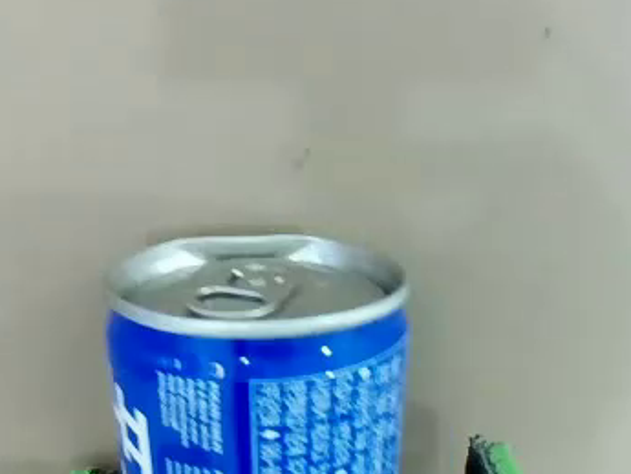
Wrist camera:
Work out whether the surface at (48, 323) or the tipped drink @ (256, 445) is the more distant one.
The surface at (48, 323), by depth.
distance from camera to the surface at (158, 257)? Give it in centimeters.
Its depth is about 12.8 centimeters.
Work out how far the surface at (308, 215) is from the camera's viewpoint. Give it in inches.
Its depth is about 5.5 inches.
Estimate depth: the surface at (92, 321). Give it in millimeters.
138 millimeters or so.
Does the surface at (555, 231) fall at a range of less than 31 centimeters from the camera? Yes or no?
Yes.
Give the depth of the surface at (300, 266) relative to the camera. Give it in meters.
I'd say 0.125 meters.
